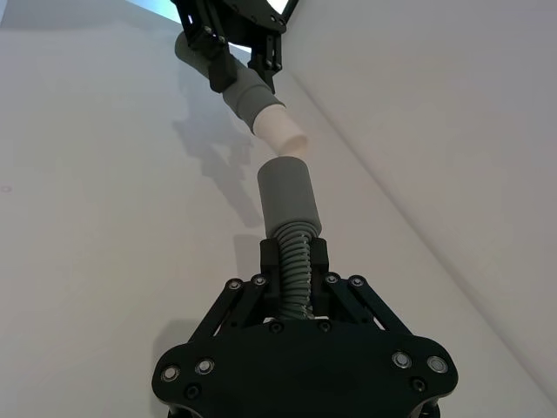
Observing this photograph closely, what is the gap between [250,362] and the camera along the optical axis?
109 mm

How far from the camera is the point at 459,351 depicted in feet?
1.318

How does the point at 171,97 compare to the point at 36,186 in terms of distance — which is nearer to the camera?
the point at 36,186

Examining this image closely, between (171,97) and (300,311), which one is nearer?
(300,311)

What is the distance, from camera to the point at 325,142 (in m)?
0.634

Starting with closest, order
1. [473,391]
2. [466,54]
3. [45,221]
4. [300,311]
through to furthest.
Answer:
[300,311]
[45,221]
[473,391]
[466,54]

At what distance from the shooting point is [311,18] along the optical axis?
825mm

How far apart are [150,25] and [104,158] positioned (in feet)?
1.196

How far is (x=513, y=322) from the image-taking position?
46.9cm

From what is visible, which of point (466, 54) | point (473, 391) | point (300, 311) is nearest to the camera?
point (300, 311)

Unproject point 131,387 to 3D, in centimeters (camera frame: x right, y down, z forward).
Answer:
(-8.5, 10.3, 19.4)

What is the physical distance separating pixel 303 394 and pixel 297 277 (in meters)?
0.063

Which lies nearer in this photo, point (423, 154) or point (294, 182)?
point (294, 182)

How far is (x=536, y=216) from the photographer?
1.470ft

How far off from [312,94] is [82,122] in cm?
56.8

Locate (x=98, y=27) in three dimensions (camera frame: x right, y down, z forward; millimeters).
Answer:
(-261, -261, 487)

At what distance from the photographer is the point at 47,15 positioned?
0.455 meters

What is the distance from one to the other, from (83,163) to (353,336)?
0.281 meters

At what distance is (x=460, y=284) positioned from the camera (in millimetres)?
514

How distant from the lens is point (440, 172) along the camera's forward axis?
55.2cm

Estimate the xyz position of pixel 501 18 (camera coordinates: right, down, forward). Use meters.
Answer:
(0.310, -0.266, 0.474)

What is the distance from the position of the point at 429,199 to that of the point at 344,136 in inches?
8.53

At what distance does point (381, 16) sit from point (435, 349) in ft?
2.272
